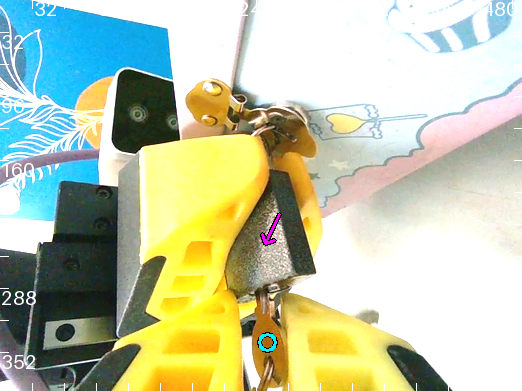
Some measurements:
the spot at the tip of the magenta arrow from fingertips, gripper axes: Right by 0.000 m, up by 0.027 m, back by 0.005 m
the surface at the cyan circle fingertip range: 0.018 m
